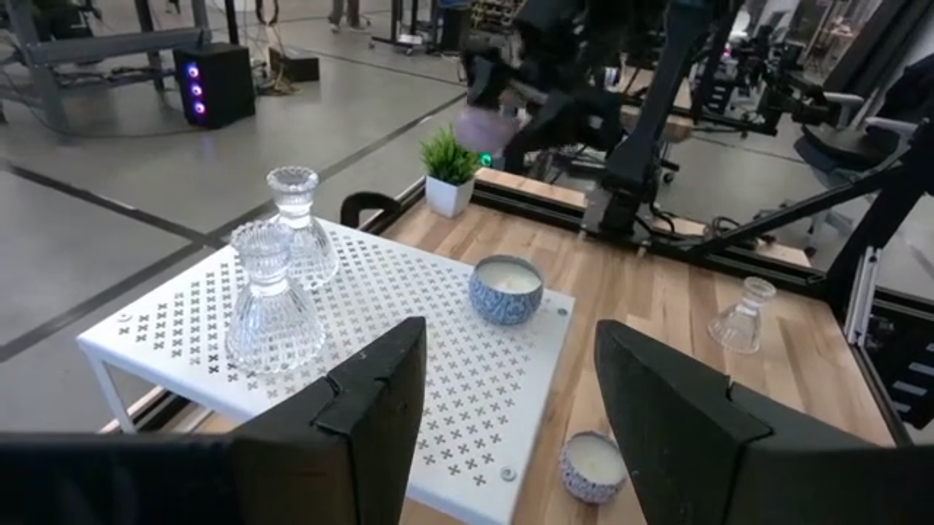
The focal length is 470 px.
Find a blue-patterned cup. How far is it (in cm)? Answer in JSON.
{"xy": [507, 283], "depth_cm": 39.0}
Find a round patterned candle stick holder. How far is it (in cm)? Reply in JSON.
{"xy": [591, 458], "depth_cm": 44.3}
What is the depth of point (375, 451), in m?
0.070
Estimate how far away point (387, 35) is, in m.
5.878
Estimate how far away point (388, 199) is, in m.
0.809
